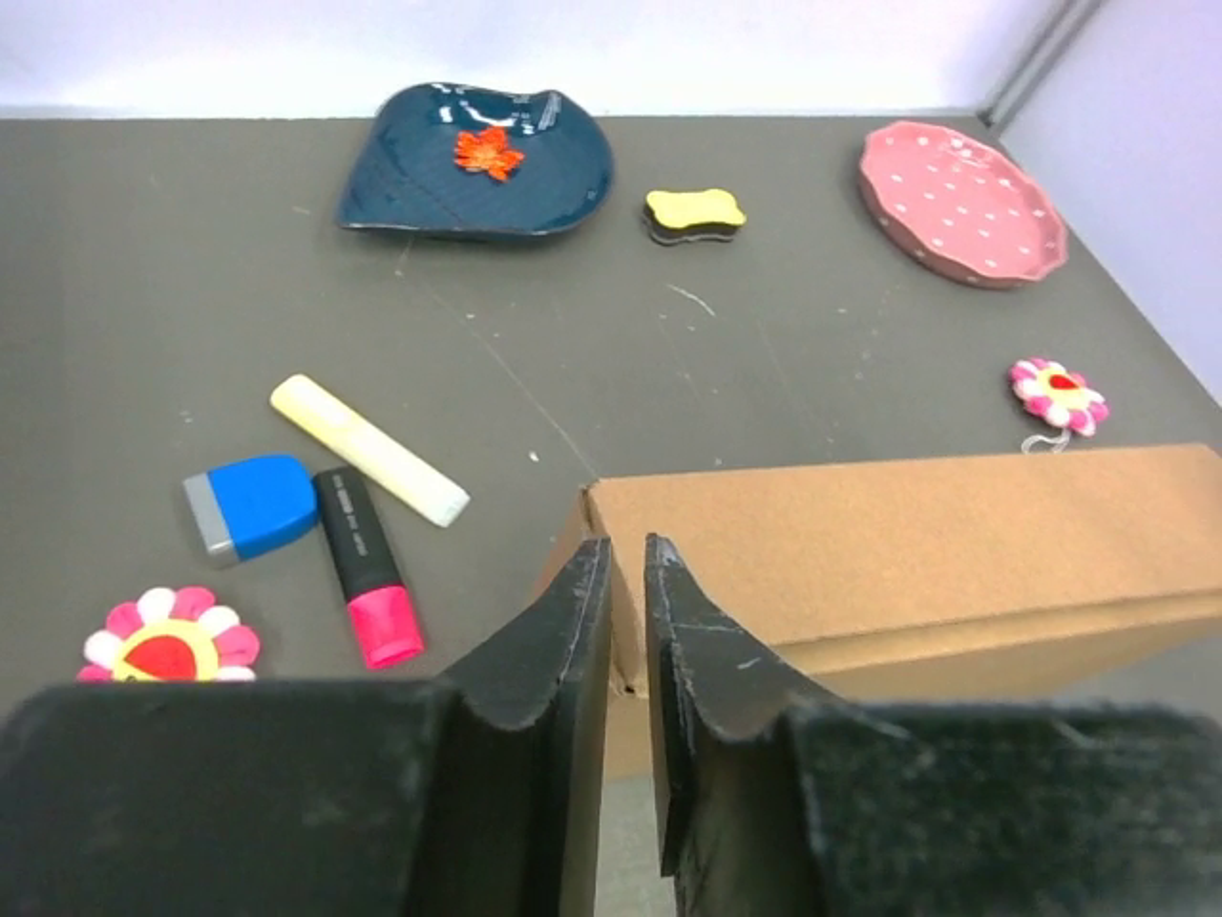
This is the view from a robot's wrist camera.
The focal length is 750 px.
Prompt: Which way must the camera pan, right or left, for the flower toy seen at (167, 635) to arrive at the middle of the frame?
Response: Left

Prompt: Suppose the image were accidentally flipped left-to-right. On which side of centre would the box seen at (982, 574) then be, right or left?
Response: Left

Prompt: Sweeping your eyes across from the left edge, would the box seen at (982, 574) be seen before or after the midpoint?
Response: After

